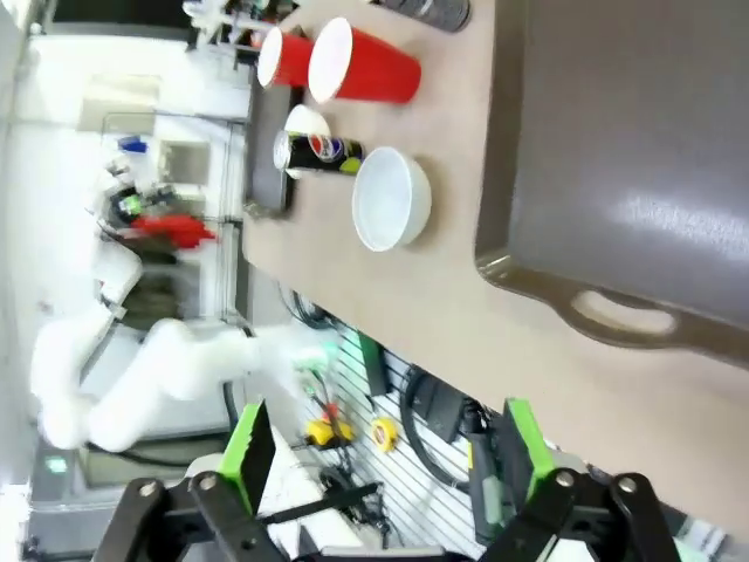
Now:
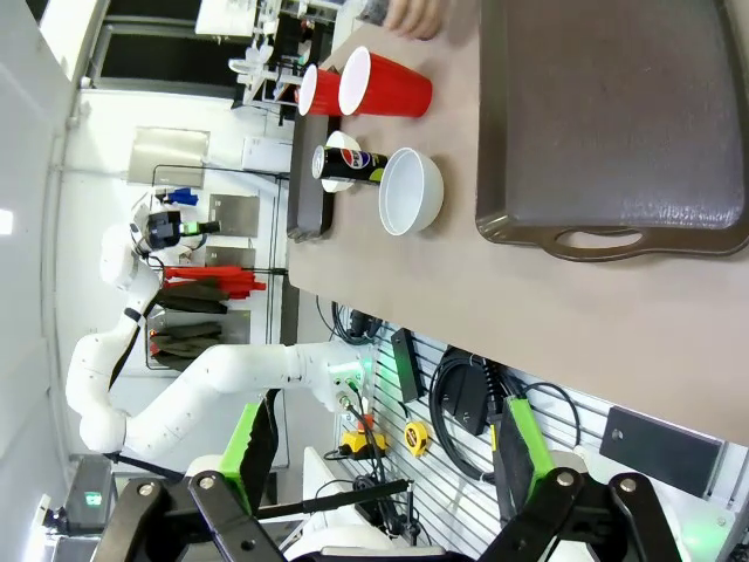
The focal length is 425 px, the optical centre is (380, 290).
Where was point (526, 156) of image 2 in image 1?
[541, 188]
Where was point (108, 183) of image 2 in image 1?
[57, 133]
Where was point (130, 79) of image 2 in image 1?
[81, 24]
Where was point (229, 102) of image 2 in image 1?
[183, 45]
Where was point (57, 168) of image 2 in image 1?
[6, 120]
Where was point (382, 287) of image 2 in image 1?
[352, 291]
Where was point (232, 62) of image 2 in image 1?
[187, 6]
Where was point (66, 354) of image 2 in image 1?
[18, 315]
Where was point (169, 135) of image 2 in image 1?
[119, 81]
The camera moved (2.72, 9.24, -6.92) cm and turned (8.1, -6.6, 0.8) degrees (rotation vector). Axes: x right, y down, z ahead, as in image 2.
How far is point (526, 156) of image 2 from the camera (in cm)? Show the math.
In image 1: (541, 188)
Lens distortion: too large to triangulate
Depth by eye ~ 39.3 cm
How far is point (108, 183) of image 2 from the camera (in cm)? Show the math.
In image 1: (57, 133)
Lens distortion: too large to triangulate
Depth by eye ~ 322.4 cm
